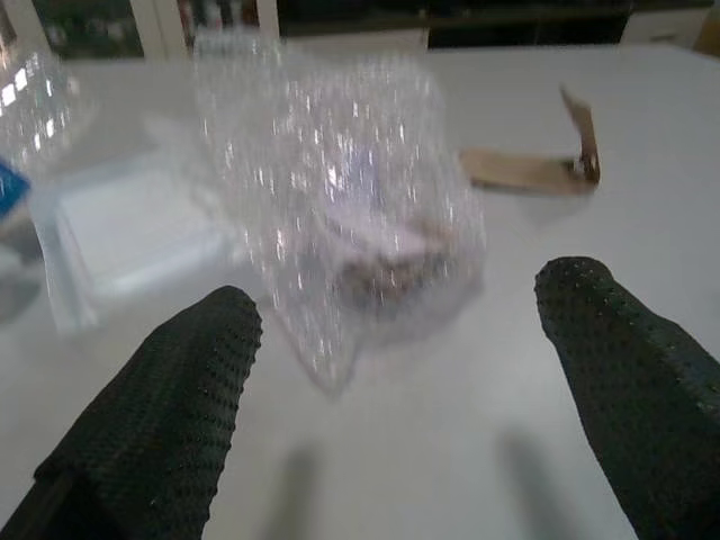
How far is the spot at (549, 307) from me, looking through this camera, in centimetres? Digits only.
9.6
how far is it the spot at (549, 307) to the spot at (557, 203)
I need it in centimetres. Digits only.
22.7
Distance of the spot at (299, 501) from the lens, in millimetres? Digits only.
148
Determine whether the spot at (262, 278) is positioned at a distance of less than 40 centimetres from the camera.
Yes.
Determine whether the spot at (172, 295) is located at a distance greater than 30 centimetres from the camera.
No.
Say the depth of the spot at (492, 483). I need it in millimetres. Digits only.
152
